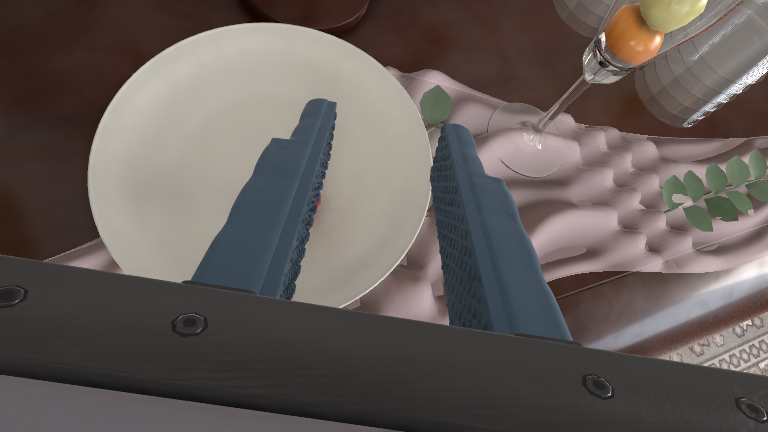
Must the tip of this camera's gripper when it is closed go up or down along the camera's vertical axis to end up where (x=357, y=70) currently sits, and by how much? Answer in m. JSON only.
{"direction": "up", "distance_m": 0.066}

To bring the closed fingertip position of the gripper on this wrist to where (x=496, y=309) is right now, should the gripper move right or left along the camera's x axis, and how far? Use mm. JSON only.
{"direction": "right", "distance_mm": 22}

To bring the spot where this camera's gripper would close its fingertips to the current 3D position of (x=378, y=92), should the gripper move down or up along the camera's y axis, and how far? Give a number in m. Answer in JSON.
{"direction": "up", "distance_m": 0.051}

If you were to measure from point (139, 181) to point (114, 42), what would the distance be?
0.442ft

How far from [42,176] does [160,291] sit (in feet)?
1.03

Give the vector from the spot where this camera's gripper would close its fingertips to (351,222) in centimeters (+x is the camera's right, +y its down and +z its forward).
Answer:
(-2.0, 3.4, 10.9)

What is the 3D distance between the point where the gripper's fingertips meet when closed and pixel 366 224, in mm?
114

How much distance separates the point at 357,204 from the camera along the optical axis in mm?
320

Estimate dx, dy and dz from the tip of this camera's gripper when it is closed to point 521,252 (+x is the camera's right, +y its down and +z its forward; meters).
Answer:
(0.033, 0.038, -0.080)

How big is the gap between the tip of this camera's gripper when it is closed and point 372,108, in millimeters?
142

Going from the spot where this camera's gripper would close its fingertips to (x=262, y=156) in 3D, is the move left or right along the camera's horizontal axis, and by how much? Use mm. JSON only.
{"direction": "left", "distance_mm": 34}

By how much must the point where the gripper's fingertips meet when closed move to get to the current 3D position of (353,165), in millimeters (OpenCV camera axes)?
(-20, -2, 124)

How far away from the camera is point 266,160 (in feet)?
0.47

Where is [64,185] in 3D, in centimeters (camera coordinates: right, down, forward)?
(-20.1, -1.9, 33.0)

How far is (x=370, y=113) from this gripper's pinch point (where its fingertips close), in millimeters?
140

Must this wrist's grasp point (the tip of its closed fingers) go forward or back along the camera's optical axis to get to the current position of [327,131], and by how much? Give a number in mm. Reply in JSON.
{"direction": "back", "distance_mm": 35}

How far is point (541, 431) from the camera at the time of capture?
67 millimetres

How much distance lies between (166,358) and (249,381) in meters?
0.01

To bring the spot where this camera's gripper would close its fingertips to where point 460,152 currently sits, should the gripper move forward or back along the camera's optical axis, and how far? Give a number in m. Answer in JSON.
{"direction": "back", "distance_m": 0.030}

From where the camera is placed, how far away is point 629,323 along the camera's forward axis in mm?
416
